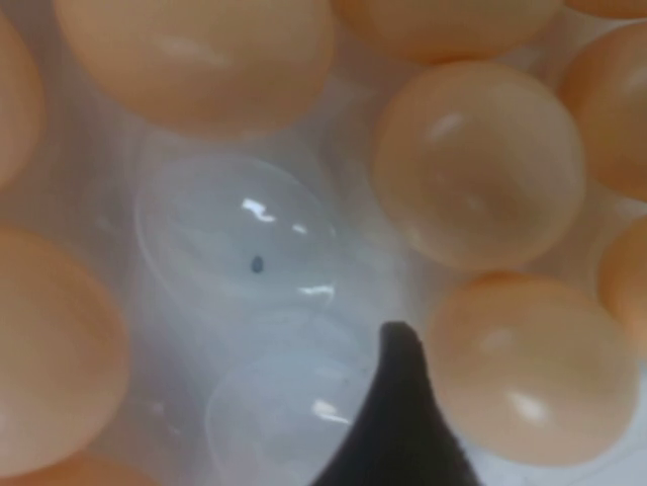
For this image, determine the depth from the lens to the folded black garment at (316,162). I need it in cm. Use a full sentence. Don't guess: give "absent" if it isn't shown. absent
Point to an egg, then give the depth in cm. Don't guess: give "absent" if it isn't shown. (531,368), 12.9cm
